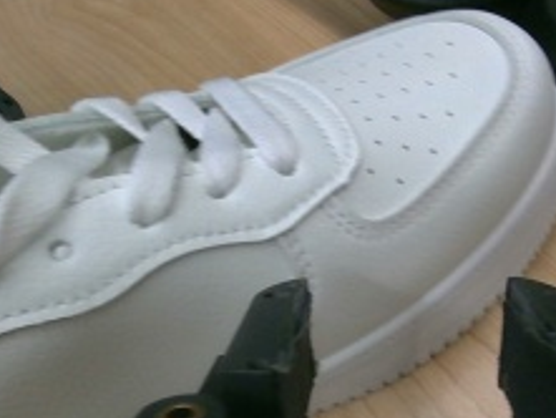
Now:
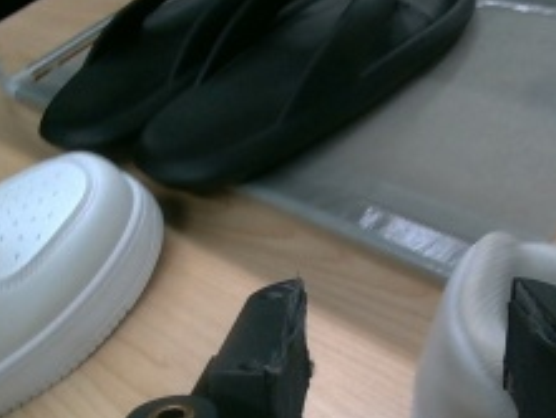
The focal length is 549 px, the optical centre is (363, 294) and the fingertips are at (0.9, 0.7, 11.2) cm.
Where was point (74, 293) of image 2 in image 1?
[458, 258]
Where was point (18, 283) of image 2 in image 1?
[396, 230]
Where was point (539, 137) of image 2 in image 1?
out of view
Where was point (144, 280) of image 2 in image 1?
[534, 251]
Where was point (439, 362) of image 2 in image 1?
out of view
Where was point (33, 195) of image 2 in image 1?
[415, 72]
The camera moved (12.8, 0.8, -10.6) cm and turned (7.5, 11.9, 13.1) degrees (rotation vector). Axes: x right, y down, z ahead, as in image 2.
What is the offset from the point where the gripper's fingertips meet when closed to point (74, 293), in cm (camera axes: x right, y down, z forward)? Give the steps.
In image 1: (458, 258)
Lens distortion: small
With the camera's turn undone = (458, 258) rotated by (-7.5, -11.9, -13.1) degrees = (342, 322)
Disparity in x = 342 − 74 = 268 px
Pixels from centre = 342 − 363 = -21 px
Depth = (focal length × move right − pixels from centre × move ahead) ÷ disparity = (549 × 12.8 − (-21) × (-10.6)) ÷ 268 = (7027.2 − 222.6) ÷ 268 = 6804.6 ÷ 268 = 25.4 cm
Right of the camera = (x − centre x) × depth ÷ focal length = (74 − 363) × 25.4 ÷ 549 = -13.4 cm
Down from the camera = (y − centre y) × depth ÷ focal length = (293 − 294) × 25.4 ÷ 549 = 0.0 cm
From the fingertips = (right, down, depth) − fingertips = (-13.4, 0.0, 25.4) − (0.9, 0.7, 11.2) = (-14.3, -0.7, 14.2) cm
Between the fingers? no
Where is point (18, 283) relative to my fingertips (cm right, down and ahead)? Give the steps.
In image 1: (396, 230)
Lens distortion: small
With the camera's turn undone = (396, 230) rotated by (-7.5, -11.9, -13.1) degrees = (275, 309)
Disparity in x = 275 − 18 = 257 px
Pixels from centre = 275 − 363 = -88 px
Depth = (focal length × move right − pixels from centre × move ahead) ÷ disparity = (549 × 12.8 − (-88) × (-10.6)) ÷ 257 = (7027.2 − 932.8) ÷ 257 = 6094.4 ÷ 257 = 23.7 cm
Right of the camera = (x − centre x) × depth ÷ focal length = (18 − 363) × 23.7 ÷ 549 = -14.9 cm
Down from the camera = (y − centre y) × depth ÷ focal length = (283 − 294) × 23.7 ÷ 549 = -0.5 cm
From the fingertips = (right, down, depth) − fingertips = (-14.9, -0.5, 23.7) − (0.9, 0.7, 11.2) = (-15.8, -1.2, 12.5) cm
Between the fingers? no
